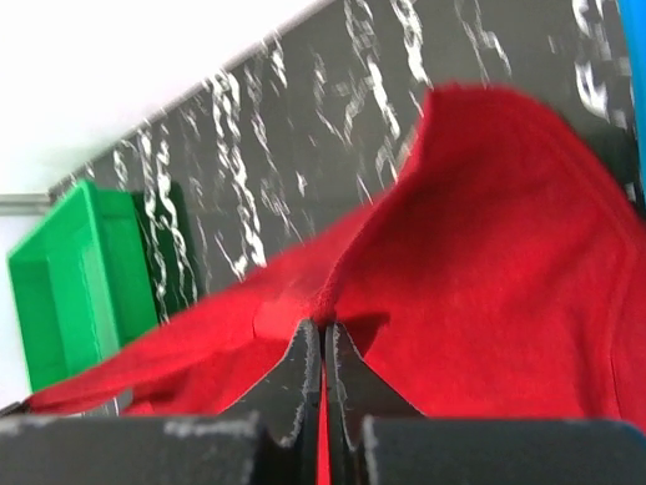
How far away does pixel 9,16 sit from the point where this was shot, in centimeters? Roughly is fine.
35 cm
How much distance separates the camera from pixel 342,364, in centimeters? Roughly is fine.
11 cm
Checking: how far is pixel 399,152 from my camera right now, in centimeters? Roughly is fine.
35 cm
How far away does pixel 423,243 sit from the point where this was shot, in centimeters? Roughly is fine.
33 cm
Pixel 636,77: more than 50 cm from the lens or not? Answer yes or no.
no
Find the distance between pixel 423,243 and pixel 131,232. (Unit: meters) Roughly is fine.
0.41 m
